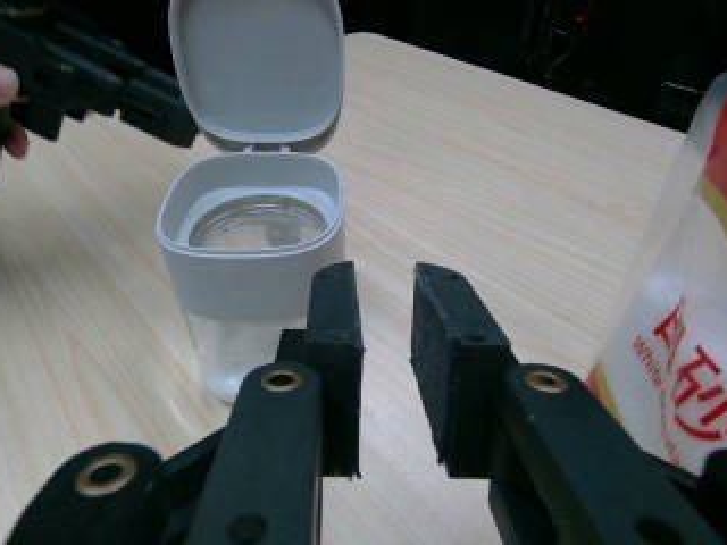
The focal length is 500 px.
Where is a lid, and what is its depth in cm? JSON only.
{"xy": [257, 48], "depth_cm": 22.9}
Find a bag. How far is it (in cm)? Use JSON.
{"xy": [705, 380], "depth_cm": 12.6}
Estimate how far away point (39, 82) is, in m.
0.237
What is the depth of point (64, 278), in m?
0.320
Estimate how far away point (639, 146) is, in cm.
45.2
